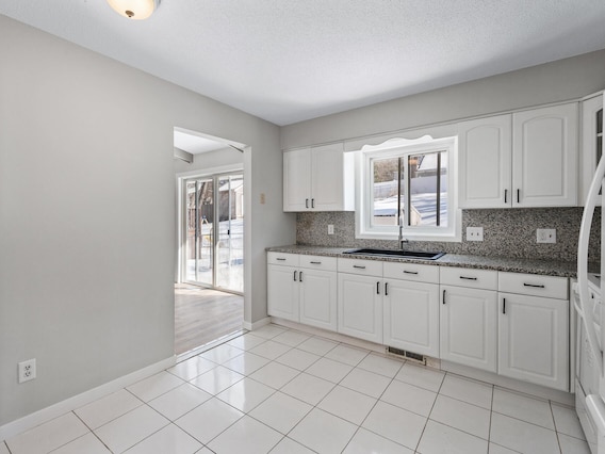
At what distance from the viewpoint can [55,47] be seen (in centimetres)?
188

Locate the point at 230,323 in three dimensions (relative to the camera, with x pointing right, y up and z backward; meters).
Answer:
(-0.87, -1.16, -3.55)

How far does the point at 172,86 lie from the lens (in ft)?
8.34

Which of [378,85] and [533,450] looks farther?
[378,85]

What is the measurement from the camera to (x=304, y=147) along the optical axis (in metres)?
3.60

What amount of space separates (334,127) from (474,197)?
1.61 m

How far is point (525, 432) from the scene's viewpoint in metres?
1.77

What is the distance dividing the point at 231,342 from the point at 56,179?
206 cm

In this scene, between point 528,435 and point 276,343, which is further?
point 276,343

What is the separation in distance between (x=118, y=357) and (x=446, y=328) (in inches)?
100

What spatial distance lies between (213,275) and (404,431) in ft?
13.4

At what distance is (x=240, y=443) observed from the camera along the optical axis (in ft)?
5.46

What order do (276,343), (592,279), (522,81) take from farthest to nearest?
(276,343) → (522,81) → (592,279)

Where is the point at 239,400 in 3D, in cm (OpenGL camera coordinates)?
(-44, -120, -206)

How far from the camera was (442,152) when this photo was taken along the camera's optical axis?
10.0 feet

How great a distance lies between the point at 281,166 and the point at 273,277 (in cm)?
140

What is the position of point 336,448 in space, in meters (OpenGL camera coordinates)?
(0.19, -1.22, -1.64)

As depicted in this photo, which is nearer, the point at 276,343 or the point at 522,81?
the point at 522,81

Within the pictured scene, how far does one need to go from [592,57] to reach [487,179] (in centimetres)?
101

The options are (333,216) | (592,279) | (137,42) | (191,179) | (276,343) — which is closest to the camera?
(592,279)

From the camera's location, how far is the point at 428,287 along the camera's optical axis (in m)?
2.48

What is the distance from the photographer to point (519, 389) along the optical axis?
2.19 m

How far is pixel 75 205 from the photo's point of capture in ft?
6.48
